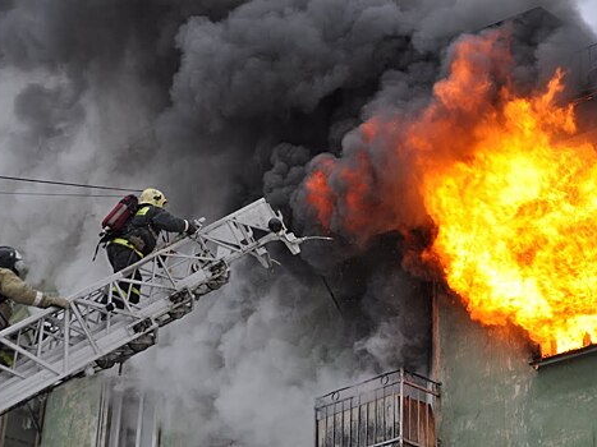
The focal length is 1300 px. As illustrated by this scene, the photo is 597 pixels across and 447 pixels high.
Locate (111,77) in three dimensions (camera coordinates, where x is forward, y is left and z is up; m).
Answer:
(21.45, 3.06, 2.40)

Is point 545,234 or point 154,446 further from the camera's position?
point 154,446

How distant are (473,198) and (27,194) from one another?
9175mm

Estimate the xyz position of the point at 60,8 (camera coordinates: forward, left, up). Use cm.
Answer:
(2127, 387, 350)

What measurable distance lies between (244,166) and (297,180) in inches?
61.6

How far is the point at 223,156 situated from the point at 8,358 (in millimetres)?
6283

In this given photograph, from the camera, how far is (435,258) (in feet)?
57.6

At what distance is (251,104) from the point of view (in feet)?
61.9

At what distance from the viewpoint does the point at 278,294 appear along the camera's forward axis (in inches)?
773

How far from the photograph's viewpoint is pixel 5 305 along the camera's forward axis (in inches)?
590

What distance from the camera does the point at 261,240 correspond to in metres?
16.0

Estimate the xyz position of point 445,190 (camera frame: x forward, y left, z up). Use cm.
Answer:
(1722, -194, 43)

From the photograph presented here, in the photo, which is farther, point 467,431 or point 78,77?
point 78,77

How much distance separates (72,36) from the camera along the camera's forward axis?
2150 cm

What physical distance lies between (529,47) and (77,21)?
7993 millimetres

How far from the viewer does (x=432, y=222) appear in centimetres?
1757

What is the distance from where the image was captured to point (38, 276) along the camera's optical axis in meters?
22.5

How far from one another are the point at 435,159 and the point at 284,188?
2324mm

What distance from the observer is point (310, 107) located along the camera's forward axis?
18.7 m

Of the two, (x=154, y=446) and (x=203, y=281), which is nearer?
(x=203, y=281)

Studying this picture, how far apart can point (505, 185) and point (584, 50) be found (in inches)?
80.9
